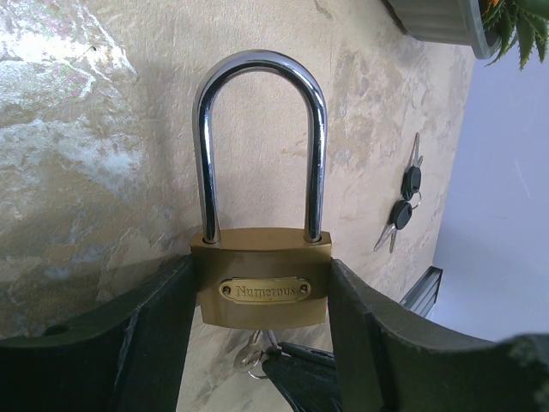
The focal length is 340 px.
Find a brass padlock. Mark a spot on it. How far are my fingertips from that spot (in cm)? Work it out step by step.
Where the fingertips would meet: at (261, 264), depth ~ 14.8 cm
Brass padlock: at (261, 287), depth ~ 13.8 cm
Forward = object depth - fingertip depth = 13.8 - 14.8 = -1.0 cm
Right of the fingertips ~ 0.0 cm
Down from the fingertips ~ 0.8 cm
Distance = sqrt(forward**2 + right**2 + down**2) = sqrt((-1.0)**2 + 0.0**2 + 0.8**2) = 1.3 cm
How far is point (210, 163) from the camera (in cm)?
12.0
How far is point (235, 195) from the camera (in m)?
0.16
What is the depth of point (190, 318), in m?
0.13
